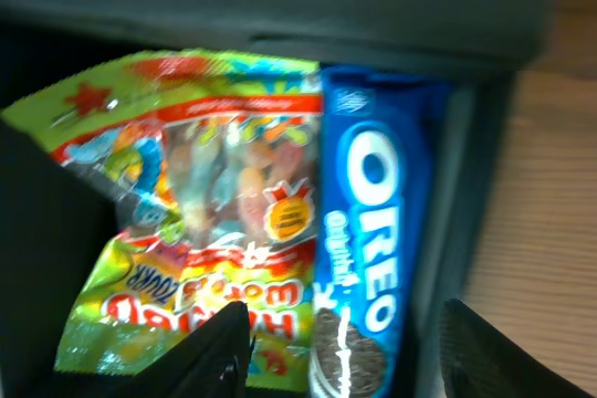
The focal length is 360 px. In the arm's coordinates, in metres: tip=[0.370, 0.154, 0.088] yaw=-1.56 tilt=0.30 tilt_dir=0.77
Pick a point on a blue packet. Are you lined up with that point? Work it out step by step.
Blue packet: at (383, 114)
Where the gripper would land: (370, 250)
Error right in the image ≈ 0.004 m
Error up in the image ≈ 0.056 m
Image right, in the arm's axes = (cos(yaw), sin(yaw)) = (cos(-1.56), sin(-1.56)) = (0.011, -1.000)
Image up, in the arm's axes = (-sin(yaw), cos(yaw)) = (1.000, 0.011)
Move = error right × image right + error up × image up = 0.004 × (0.011, -1.000) + 0.056 × (1.000, 0.011) = (0.056, -0.003) m
Goal = tip + move = (0.370, 0.154) + (0.056, -0.003) = (0.426, 0.151) m
Length of the move = √(0.056² + (-0.003)²) = 0.056 m
Lined up (within 0.02 m)? 0.056 ≥ 0.02, so no
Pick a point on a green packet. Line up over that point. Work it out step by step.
Green packet: at (181, 128)
Where the gripper would land: (370, 250)
Error right in the image ≈ -0.091 m
Error up in the image ≈ 0.050 m
Image right, in the arm's axes = (cos(yaw), sin(yaw)) = (cos(-1.56), sin(-1.56)) = (0.011, -1.000)
Image up, in the arm's axes = (-sin(yaw), cos(yaw)) = (1.000, 0.011)
Move = error right × image right + error up × image up = -0.091 × (0.011, -1.000) + 0.050 × (1.000, 0.011) = (0.049, 0.092) m
Goal = tip + move = (0.370, 0.154) + (0.049, 0.092) = (0.419, 0.246) m
Length of the move = √(0.049² + 0.092²) = 0.104 m
Already lined up (within 0.02 m)? 0.104 ≥ 0.02, so no
